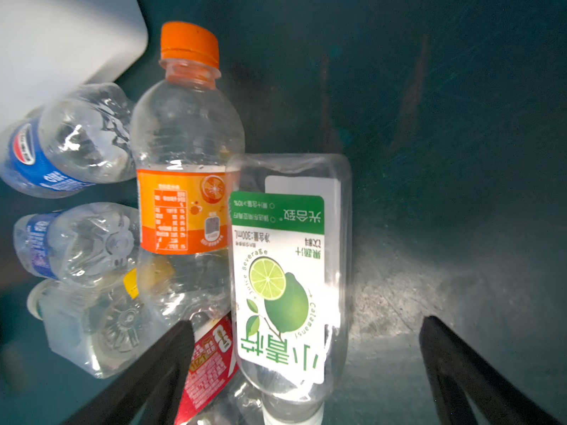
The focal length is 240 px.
nearer to lens (the surface at (x=159, y=322) / the surface at (x=463, y=372))	the surface at (x=463, y=372)
nearer to lens (the surface at (x=120, y=33) / the surface at (x=518, y=353))	the surface at (x=518, y=353)
direct distance the surface at (x=401, y=275)–the surface at (x=169, y=215)	13 centimeters
estimated depth of the surface at (x=401, y=275)	14 centimeters
